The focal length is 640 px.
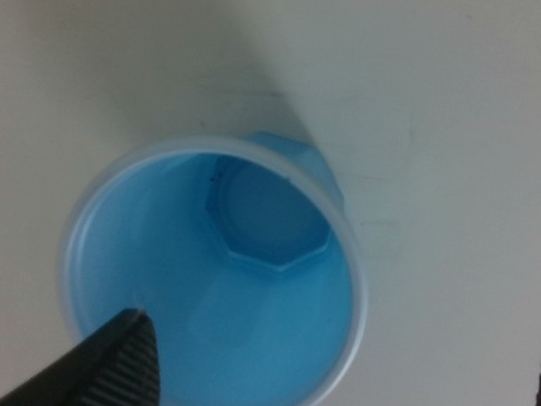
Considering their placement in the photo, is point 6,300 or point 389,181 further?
point 6,300

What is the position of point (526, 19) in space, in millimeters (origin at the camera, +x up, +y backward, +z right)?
(56, -189, 78)

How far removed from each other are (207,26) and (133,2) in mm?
25

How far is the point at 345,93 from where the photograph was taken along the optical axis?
203 millimetres

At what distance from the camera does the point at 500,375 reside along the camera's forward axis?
219 millimetres

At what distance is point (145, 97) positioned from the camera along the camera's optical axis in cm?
21.3

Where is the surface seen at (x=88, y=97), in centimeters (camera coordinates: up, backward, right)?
(3.5, -21.6, -6.1)

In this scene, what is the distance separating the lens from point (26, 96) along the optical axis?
22.0 cm

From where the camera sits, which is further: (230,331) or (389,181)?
(389,181)

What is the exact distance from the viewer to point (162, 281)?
7.36 inches

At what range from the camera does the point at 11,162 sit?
227 millimetres

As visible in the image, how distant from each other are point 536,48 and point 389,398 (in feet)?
0.42

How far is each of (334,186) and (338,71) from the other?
3.8 centimetres

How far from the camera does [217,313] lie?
0.19 metres

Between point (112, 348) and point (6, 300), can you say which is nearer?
point (112, 348)

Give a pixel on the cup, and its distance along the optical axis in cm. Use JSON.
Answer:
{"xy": [214, 285], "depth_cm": 20.4}

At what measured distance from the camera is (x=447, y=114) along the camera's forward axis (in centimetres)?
20.0

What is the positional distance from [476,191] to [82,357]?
14.5 centimetres
